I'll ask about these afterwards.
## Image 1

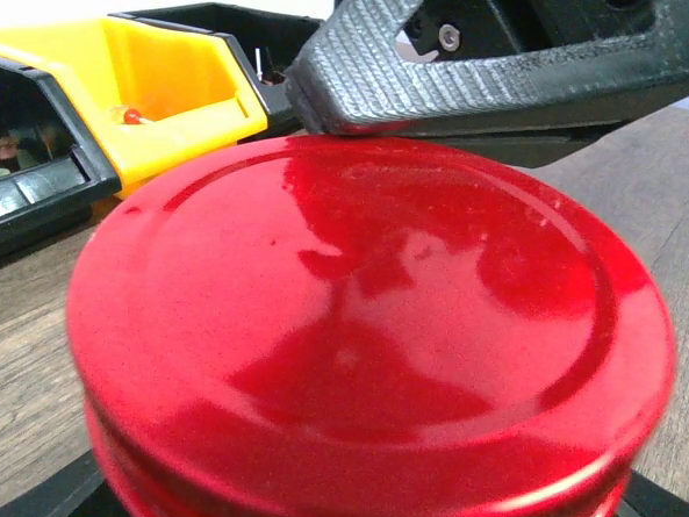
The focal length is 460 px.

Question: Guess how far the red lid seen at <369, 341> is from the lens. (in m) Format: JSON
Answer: {"answer_m": 0.050}

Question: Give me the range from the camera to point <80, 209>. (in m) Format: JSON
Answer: {"answer_m": 0.256}

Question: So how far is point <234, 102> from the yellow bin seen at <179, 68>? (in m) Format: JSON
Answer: {"answer_m": 0.064}

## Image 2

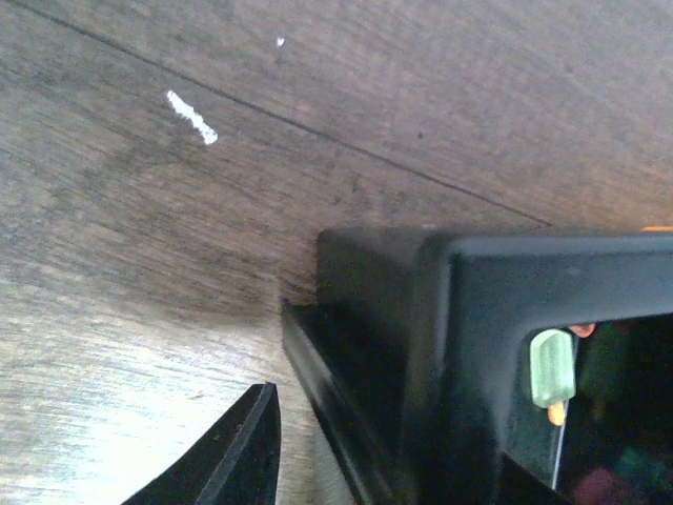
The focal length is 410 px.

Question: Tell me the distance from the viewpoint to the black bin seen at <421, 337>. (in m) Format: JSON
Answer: {"answer_m": 0.054}

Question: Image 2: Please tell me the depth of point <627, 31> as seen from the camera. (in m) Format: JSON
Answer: {"answer_m": 0.135}

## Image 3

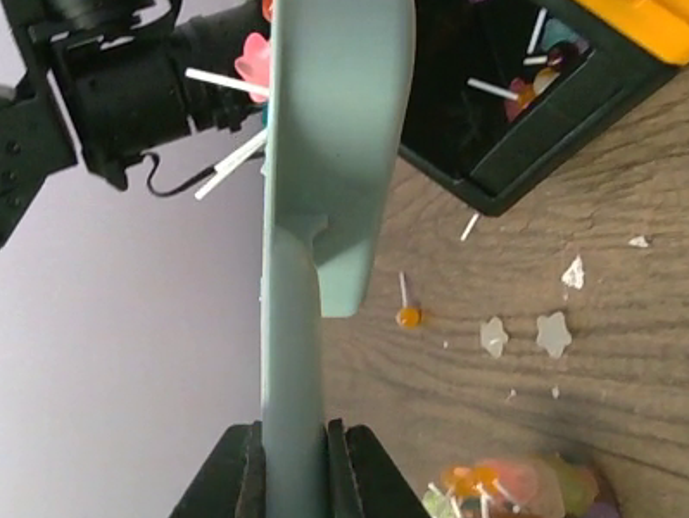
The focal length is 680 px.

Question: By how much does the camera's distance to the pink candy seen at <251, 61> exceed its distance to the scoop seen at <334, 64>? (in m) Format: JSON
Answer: {"answer_m": 0.224}

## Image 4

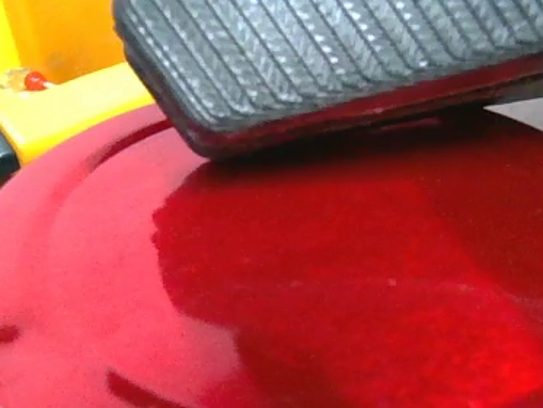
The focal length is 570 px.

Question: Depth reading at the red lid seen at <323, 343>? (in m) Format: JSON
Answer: {"answer_m": 0.043}

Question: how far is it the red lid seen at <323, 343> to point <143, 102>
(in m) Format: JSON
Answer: {"answer_m": 0.298}

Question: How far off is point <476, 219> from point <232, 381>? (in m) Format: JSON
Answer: {"answer_m": 0.028}

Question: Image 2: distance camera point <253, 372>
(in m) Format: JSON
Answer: {"answer_m": 0.117}

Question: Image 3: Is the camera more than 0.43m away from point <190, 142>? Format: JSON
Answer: {"answer": true}

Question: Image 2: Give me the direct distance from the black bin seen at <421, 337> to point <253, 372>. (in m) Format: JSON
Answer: {"answer_m": 0.076}

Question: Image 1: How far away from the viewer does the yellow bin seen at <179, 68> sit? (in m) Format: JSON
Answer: {"answer_m": 0.350}

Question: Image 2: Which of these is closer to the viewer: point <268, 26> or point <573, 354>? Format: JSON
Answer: {"answer": "point <268, 26>"}

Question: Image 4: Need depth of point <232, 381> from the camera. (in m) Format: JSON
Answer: {"answer_m": 0.042}

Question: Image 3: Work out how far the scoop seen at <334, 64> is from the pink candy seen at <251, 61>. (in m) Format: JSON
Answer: {"answer_m": 0.238}

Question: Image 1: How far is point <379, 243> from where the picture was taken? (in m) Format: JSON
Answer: {"answer_m": 0.062}

